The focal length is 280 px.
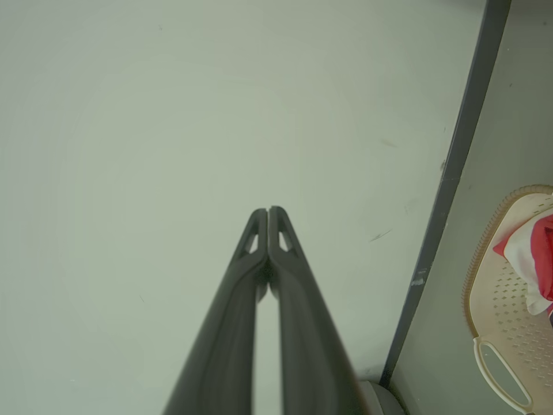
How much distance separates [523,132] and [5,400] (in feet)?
5.508

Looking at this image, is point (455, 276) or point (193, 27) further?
point (455, 276)

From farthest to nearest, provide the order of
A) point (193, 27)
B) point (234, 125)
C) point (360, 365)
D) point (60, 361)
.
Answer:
point (360, 365) → point (60, 361) → point (234, 125) → point (193, 27)

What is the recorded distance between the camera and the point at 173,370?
0.946m

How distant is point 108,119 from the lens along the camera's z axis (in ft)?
1.576

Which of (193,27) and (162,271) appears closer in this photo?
(193,27)

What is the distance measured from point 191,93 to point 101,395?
112.8 centimetres

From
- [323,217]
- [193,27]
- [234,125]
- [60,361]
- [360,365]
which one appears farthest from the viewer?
[360,365]

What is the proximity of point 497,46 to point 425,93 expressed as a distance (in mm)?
143

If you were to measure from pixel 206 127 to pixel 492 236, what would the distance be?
19.37 inches

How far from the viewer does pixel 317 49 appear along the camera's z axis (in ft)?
1.583

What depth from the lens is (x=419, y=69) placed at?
531 millimetres

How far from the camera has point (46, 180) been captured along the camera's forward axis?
0.516 m

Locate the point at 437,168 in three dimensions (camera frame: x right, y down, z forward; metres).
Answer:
(0.364, -0.089, 0.666)

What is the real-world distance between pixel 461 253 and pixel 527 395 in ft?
1.212

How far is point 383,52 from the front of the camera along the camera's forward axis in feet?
1.651

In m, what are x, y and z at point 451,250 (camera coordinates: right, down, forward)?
(0.447, 0.109, 0.752)

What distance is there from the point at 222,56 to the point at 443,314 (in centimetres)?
85.6

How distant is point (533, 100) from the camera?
0.489 m

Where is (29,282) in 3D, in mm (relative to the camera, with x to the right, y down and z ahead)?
(-600, 183, 636)

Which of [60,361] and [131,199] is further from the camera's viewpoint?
[60,361]

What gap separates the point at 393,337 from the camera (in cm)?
106.5

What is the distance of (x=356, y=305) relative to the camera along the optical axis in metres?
0.922
